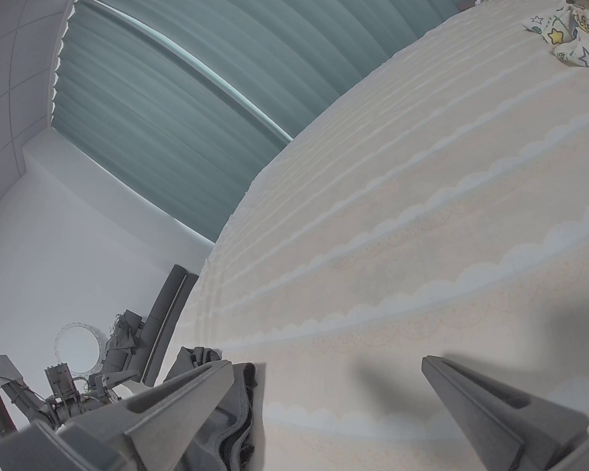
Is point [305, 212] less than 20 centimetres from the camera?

no

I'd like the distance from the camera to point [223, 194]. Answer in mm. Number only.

1951

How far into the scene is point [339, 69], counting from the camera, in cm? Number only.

108.5

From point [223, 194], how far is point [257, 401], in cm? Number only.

197.0

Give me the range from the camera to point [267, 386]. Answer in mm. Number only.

171

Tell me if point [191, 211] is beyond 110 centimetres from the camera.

yes

